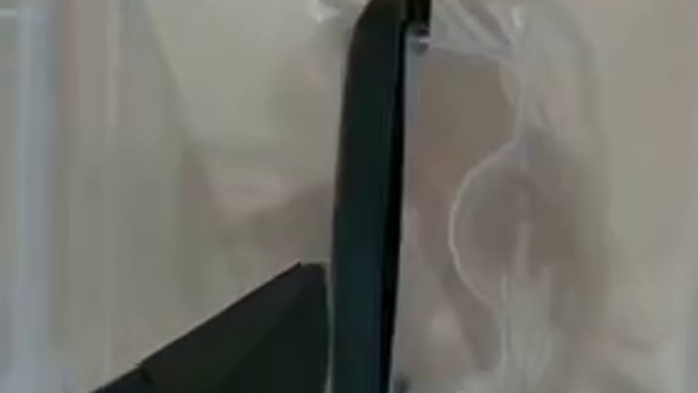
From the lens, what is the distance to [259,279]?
19.7 centimetres

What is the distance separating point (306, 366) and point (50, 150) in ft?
0.409

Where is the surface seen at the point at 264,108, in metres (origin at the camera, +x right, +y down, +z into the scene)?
(-0.019, -0.021, 0.193)

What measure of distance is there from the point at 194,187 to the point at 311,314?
0.108m

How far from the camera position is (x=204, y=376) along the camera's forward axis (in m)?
0.074

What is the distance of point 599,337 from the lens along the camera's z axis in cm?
19.5

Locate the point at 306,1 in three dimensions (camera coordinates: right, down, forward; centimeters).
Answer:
(-0.9, -4.6, 18.9)

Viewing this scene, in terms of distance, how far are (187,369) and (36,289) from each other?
13.8 centimetres

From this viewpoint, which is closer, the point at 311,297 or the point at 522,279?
the point at 311,297

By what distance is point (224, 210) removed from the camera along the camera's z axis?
196 millimetres

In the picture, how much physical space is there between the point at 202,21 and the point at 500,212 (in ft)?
0.273

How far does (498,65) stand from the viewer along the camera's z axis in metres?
0.189

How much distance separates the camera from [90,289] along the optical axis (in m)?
0.200

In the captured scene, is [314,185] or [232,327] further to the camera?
[314,185]

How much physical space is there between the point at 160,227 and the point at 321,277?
10.1cm

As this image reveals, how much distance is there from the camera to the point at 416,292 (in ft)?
0.642

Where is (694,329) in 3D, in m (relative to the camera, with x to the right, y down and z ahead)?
(0.087, 0.034, 0.193)

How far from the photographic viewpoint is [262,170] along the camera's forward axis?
194mm

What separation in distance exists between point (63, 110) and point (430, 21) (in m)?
0.088

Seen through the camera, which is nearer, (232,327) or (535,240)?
(232,327)

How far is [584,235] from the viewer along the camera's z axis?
19.2cm
